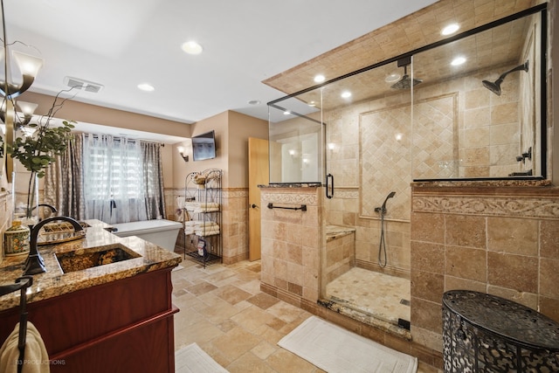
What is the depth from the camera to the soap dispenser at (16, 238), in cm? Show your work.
Opposite edges: (16, 220), (16, 255)
Actual span parallel to the image plane ≈ 20.4 cm
Span in pixels = 255 − 220 = 35 px
Focal length ≈ 220 px
Distance = focal length × actual span ÷ span in pixels = 220 × 20.4 ÷ 35 = 128.2 cm
